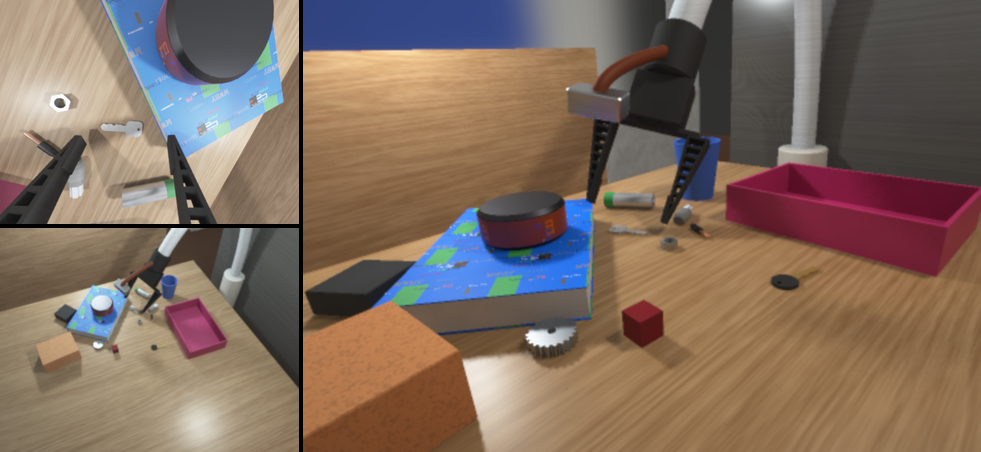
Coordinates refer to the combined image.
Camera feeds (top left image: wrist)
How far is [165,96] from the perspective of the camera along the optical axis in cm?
11.4

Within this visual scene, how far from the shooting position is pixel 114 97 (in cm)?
13.2

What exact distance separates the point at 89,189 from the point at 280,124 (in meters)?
0.597

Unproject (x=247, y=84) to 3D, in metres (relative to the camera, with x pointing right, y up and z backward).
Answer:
(0.112, 0.032, -0.132)

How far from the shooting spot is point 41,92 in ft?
0.382

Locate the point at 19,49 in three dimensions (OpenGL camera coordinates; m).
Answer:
(-0.120, 0.058, -0.107)

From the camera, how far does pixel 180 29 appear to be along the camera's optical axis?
0.236 ft

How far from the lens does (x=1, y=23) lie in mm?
102

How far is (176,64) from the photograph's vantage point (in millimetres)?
86

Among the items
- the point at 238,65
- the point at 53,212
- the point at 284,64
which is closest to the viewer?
the point at 238,65

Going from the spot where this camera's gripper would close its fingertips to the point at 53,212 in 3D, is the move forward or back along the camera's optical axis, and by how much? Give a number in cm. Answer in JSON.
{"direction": "forward", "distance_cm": 2.2}

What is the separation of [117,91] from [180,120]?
76 millimetres

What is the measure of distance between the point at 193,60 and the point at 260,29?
58mm

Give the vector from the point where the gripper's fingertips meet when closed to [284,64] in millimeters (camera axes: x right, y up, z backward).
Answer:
(228, 101, -55)

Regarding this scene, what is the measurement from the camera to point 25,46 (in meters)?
0.108

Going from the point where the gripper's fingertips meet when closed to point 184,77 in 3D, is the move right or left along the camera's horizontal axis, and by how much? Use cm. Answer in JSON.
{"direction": "right", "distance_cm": 5.4}

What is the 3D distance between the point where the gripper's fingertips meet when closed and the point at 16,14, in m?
0.149

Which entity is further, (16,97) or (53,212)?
(53,212)

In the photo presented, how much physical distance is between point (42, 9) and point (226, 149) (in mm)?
277

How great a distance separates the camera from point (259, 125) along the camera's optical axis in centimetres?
46.0

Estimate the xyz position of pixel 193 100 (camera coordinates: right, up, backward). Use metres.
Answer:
(0.046, 0.012, -0.121)

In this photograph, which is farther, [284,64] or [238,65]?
[284,64]

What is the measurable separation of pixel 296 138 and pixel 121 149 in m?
0.535

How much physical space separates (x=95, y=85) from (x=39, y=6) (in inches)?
3.20

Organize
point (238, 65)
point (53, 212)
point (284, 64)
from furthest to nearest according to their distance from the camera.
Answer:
point (284, 64) > point (53, 212) > point (238, 65)

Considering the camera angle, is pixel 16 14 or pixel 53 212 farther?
pixel 53 212

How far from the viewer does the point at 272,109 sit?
1.458ft
